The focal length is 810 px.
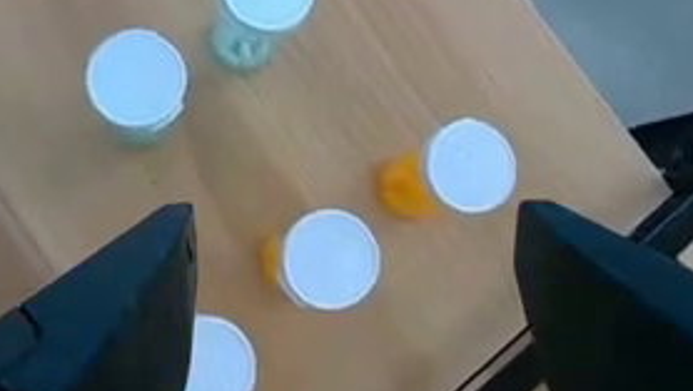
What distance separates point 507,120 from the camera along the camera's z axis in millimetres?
301

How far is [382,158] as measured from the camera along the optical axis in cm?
28.8

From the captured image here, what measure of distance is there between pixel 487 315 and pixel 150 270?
0.738ft

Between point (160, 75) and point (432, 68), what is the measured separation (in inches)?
4.63

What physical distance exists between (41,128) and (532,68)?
17.7cm

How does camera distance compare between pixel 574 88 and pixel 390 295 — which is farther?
pixel 574 88

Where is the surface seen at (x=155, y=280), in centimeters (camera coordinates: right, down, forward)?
(-1.9, 0.8, 8.2)

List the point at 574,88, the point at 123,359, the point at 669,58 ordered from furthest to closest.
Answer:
the point at 669,58, the point at 574,88, the point at 123,359

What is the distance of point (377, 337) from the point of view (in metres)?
0.28

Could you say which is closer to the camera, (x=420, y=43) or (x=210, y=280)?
(x=210, y=280)

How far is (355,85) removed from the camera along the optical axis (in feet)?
0.94

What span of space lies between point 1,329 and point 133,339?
12 millimetres

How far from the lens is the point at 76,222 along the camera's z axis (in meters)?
0.26

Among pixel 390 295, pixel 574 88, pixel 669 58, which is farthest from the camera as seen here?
pixel 669 58

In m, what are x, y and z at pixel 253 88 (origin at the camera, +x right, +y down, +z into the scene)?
(-0.033, -0.037, 0.278)

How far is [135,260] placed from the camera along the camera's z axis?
8.6 cm

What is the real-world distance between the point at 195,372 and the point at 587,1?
4.566 ft

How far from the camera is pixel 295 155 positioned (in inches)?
11.03

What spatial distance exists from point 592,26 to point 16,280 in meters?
1.27

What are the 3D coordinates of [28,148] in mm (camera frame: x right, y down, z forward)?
(-104, -15, 259)

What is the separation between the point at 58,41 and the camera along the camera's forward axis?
0.26 m

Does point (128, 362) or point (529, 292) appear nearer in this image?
point (128, 362)

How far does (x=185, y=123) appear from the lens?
10.68 inches
